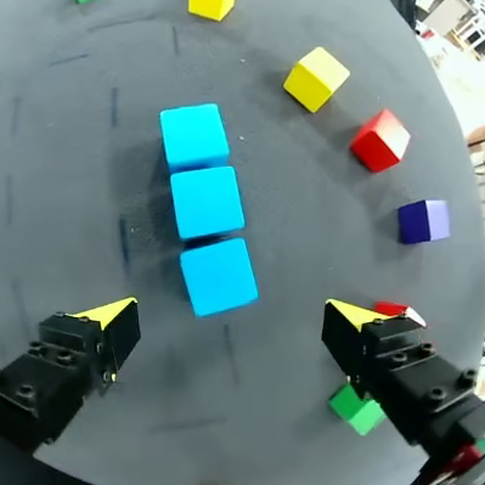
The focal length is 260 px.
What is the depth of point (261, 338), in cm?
13.7
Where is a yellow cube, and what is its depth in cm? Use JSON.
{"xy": [314, 79], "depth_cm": 14.3}
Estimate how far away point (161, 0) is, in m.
0.170
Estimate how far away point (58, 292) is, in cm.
12.2
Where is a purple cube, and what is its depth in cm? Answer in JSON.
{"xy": [426, 223], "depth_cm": 14.1}
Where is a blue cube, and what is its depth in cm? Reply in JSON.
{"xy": [216, 270], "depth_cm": 11.0}
